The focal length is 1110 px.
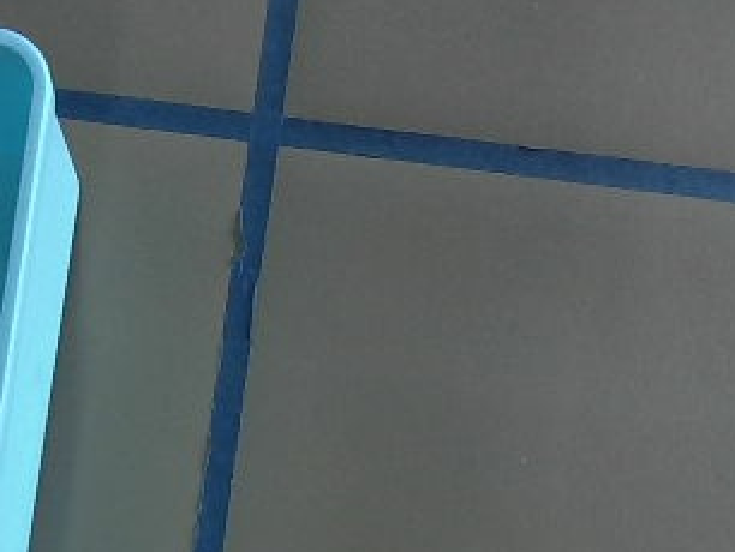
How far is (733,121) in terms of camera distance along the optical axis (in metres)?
0.404

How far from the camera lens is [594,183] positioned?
39.7 cm

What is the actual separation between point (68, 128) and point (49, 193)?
83mm

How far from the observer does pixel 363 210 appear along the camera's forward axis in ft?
1.273

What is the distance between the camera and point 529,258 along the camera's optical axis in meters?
0.391

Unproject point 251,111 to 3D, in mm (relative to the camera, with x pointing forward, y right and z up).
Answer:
(389, -41, 57)

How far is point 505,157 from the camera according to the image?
395mm

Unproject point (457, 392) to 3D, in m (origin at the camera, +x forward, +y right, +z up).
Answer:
(0.383, 0.031, -0.040)

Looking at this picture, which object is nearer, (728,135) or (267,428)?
(267,428)

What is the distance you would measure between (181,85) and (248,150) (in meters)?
0.033

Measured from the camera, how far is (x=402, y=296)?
0.385 m

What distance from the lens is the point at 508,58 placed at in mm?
400

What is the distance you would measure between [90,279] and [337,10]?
127mm

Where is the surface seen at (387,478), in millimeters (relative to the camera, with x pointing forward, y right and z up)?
(376, 7, -69)

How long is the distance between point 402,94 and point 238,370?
111 mm

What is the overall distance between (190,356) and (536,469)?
124 mm

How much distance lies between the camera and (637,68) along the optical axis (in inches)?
15.88

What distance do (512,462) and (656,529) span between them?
54 mm

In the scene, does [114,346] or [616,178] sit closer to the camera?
[114,346]

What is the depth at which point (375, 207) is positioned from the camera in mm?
388
